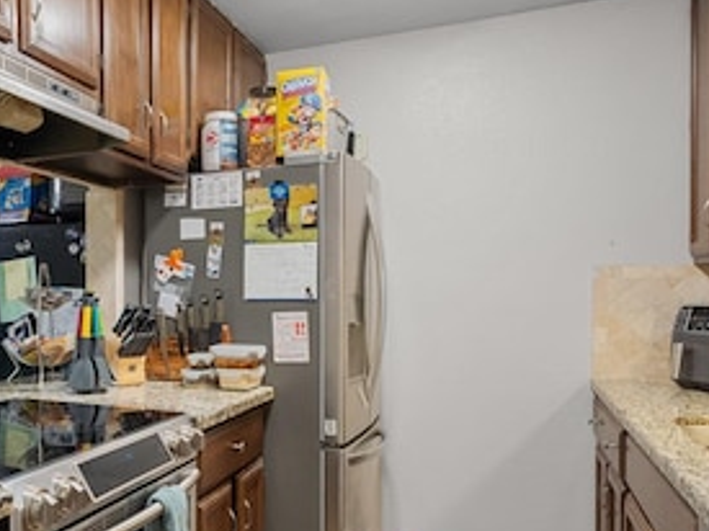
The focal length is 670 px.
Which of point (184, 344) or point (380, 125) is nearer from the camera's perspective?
point (184, 344)

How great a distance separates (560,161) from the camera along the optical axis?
3050 millimetres

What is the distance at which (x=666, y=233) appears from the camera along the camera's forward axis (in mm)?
2988

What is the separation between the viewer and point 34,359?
2055 millimetres

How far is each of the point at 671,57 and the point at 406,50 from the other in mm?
973

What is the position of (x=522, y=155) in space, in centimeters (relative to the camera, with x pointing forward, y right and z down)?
(307, 62, -44)

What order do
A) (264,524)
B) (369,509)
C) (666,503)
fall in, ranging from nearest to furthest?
(666,503)
(264,524)
(369,509)

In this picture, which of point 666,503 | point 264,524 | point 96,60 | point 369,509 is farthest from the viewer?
point 369,509

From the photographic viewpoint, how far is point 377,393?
2.79m

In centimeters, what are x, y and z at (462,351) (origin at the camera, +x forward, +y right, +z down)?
(306, 41, 37)

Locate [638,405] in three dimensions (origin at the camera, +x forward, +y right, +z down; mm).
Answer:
(2223, 768, 414)

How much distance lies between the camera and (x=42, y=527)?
1.04m

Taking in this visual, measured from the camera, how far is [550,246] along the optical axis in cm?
304

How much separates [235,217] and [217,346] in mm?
462

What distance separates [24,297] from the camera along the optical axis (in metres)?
2.45

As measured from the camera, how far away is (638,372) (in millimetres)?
2965

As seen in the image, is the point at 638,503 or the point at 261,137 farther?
the point at 261,137

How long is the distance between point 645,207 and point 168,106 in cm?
188

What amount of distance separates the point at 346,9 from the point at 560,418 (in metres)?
1.86

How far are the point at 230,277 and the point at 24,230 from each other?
943 millimetres

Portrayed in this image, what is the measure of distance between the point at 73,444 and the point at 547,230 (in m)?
2.24

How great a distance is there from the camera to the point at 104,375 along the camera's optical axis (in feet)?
6.73

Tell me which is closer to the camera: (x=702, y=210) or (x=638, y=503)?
(x=638, y=503)
